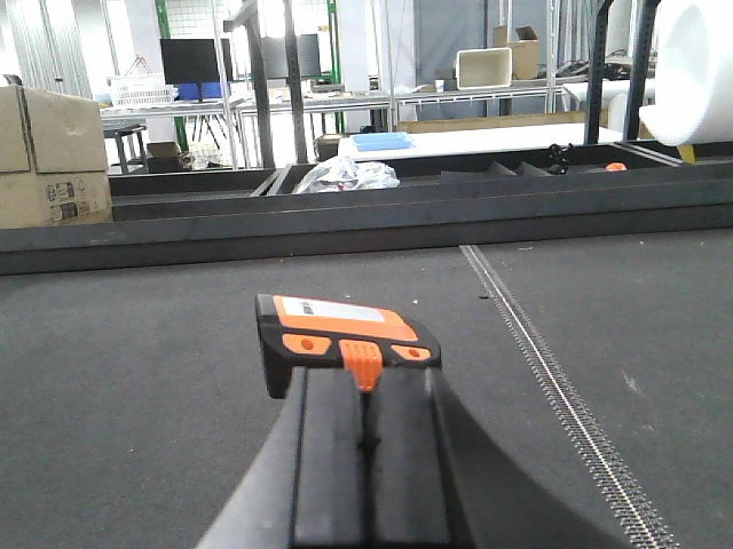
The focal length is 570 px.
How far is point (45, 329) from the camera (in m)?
0.719
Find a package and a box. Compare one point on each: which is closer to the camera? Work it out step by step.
Package: pixel (339, 174), depth: about 159.6 cm
Box: pixel (54, 183), depth: about 94.8 cm
Depths: 94.8 < 159.6
Closer to the camera: box
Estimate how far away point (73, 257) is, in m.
0.910
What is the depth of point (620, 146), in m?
1.769
